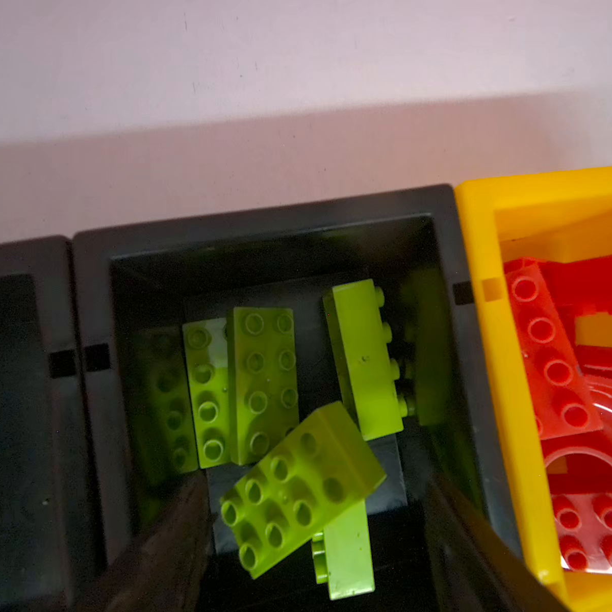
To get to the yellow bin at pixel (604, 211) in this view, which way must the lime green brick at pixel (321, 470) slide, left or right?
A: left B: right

B

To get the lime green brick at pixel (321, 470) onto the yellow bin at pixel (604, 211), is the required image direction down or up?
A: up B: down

A

